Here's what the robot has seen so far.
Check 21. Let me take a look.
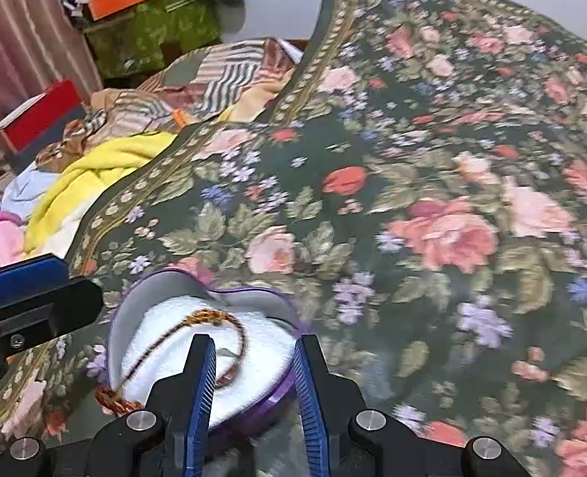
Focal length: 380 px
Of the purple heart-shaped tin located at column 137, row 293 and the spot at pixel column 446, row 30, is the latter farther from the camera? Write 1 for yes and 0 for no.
1
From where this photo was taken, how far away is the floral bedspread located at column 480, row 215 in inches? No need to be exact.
Its depth is about 9 in.
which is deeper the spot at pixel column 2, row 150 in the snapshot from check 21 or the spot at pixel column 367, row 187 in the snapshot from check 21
It's the spot at pixel column 2, row 150 in the snapshot from check 21.
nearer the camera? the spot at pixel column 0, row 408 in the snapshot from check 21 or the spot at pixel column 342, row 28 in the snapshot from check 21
Closer: the spot at pixel column 0, row 408 in the snapshot from check 21
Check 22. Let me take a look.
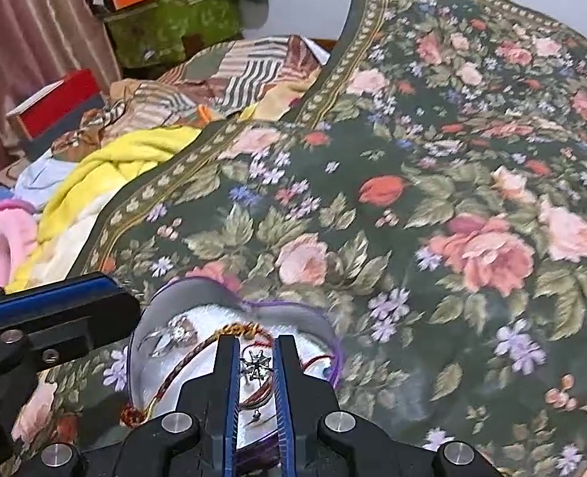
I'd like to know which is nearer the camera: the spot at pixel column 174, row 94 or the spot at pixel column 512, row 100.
It looks like the spot at pixel column 512, row 100 is nearer.
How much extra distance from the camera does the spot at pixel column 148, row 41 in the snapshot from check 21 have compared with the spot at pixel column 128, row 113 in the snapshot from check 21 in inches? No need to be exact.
20 in.
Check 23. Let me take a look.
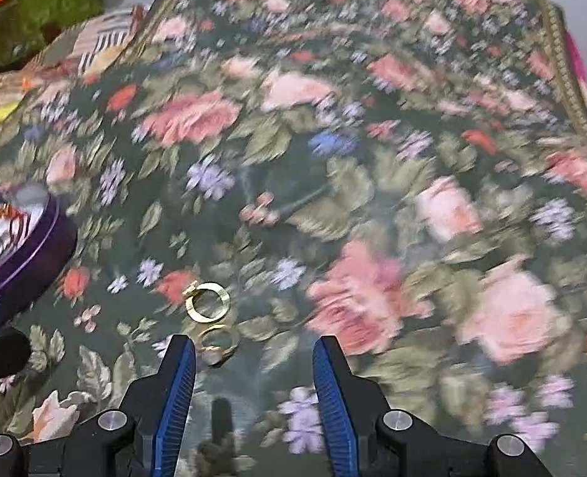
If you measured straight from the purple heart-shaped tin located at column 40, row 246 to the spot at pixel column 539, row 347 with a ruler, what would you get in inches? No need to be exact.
About 9 in.
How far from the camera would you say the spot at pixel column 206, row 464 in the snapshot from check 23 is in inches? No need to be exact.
Estimated at 5 in.
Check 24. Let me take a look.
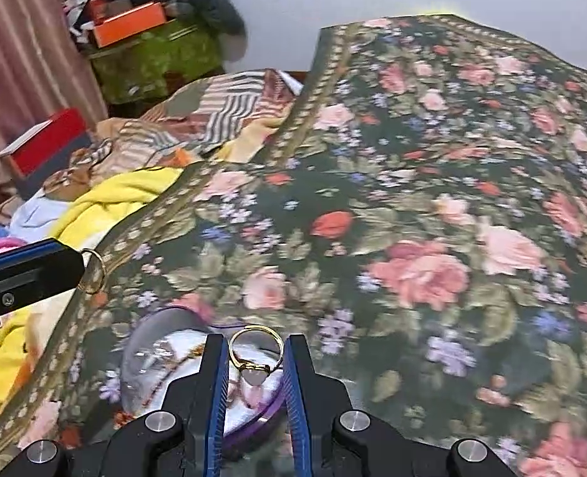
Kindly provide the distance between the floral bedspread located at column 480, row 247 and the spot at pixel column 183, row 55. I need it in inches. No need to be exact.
I get 61 in.
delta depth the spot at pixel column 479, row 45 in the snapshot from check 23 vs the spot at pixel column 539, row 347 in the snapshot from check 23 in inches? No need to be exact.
Around 15 in deeper.
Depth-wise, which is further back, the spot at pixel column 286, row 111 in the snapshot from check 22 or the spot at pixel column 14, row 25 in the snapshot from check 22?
I'd go with the spot at pixel column 14, row 25 in the snapshot from check 22.
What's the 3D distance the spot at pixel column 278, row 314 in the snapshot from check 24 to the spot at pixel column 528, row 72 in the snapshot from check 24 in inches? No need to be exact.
Around 25 in.
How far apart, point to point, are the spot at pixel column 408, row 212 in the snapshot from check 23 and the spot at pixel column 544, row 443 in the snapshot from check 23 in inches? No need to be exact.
Around 5 in, point to point.
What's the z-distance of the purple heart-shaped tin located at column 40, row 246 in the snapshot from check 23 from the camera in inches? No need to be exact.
That's 7 in.
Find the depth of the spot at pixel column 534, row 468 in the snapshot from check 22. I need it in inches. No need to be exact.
The camera is 5 in from the spot at pixel column 534, row 468 in the snapshot from check 22.
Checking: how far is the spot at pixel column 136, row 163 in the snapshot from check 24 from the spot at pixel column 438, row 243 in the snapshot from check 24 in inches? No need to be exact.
Around 27 in, point to point.
